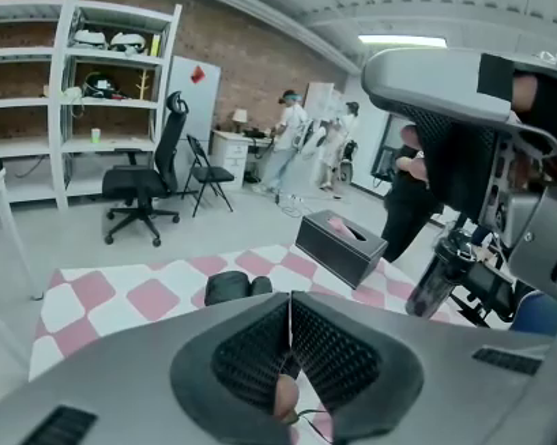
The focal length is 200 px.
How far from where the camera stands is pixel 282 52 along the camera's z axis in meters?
2.798

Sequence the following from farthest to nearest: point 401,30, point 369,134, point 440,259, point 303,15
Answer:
point 369,134 → point 303,15 → point 401,30 → point 440,259

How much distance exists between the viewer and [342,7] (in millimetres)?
1899

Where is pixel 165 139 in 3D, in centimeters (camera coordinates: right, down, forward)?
(-96.5, -67.0, 153.2)

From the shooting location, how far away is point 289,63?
2.989 metres

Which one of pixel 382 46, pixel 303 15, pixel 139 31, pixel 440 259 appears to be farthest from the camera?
pixel 382 46

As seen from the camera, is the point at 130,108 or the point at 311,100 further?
the point at 311,100

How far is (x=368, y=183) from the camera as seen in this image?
4.518 metres

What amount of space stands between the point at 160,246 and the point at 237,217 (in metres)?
0.941

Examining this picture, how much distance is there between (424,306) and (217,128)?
10.699 ft

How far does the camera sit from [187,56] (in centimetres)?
209.1

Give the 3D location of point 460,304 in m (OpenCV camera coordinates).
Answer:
(1.590, 0.797, 1.427)

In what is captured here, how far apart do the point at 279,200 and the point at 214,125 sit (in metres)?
1.535

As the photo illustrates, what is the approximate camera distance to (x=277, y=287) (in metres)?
0.451

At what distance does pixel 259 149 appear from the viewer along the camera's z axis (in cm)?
335.4

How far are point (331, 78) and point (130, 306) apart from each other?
4.932 meters

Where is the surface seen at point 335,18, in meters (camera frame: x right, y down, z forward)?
(0.811, -2.964, 2.051)

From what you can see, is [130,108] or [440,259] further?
[130,108]

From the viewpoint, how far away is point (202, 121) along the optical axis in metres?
2.123

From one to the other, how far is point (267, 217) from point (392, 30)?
3.464m

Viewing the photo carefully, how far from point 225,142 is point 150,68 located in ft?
4.359

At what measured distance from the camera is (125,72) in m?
1.738

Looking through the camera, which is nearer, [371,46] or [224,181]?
[224,181]
